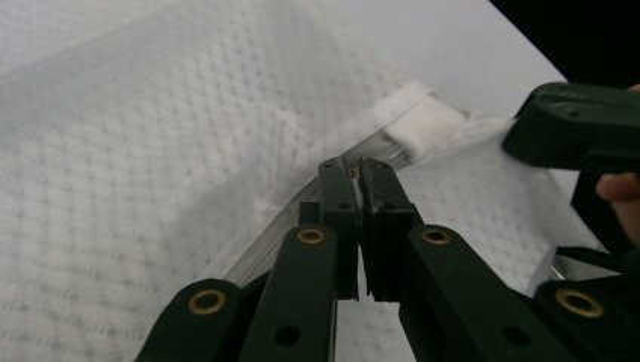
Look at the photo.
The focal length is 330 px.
The point at <129, 127> is at a depth of 13 centimeters.
Depth comparison of the point at <123, 234> and the point at <82, 26>: the farther is the point at <82, 26>.
The point at <154, 184> is at a depth of 12 centimeters.
